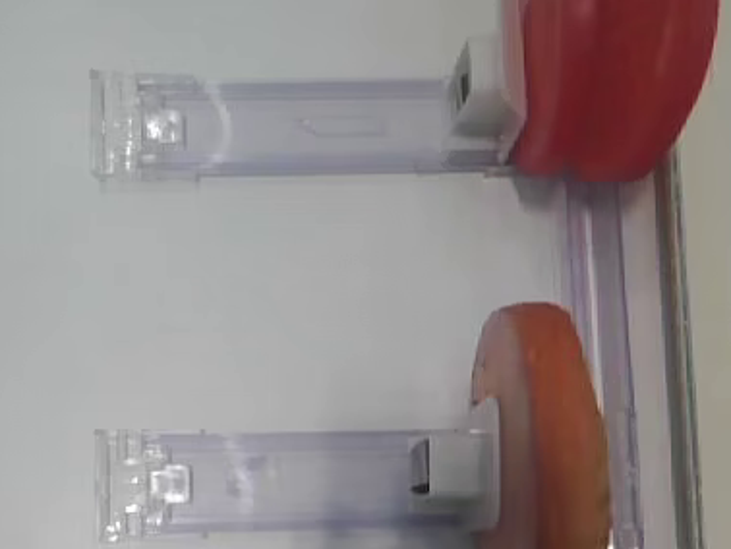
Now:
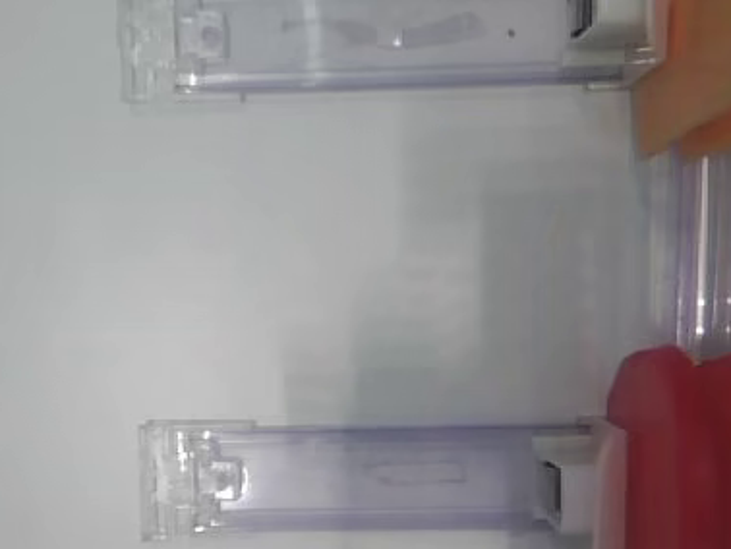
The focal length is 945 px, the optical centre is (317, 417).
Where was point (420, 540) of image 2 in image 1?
[347, 188]
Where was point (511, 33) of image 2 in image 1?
out of view
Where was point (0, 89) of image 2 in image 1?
out of view
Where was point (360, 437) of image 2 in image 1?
[291, 96]
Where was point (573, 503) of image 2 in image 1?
[479, 70]
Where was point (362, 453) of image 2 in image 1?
[293, 110]
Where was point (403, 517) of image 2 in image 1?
[330, 167]
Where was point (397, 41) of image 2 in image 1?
out of view
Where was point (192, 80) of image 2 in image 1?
out of view
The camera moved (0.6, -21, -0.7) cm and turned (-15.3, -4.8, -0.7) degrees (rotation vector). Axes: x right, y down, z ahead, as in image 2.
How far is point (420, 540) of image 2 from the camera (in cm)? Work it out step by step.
In image 1: (347, 188)
Lens distortion: small
With the camera's turn undone = (347, 188) rotated by (15.3, 4.8, 0.7) degrees = (440, -107)
Shift in y = -107 - 540 = -647 px
Pixels from centre = -107 - 417 = -524 px
Depth = (focal length * move down - pixels from centre * move ahead) / shift = (945 * (-21) - (-524) * (-0.7)) / (-647) = (-19845 - 366.8) / (-647) = -20211.8 / (-647) = 31.2 cm
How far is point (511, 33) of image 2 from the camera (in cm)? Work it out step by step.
In image 1: out of view, so can't triangulate
Estimated depth ≈ 29.0 cm
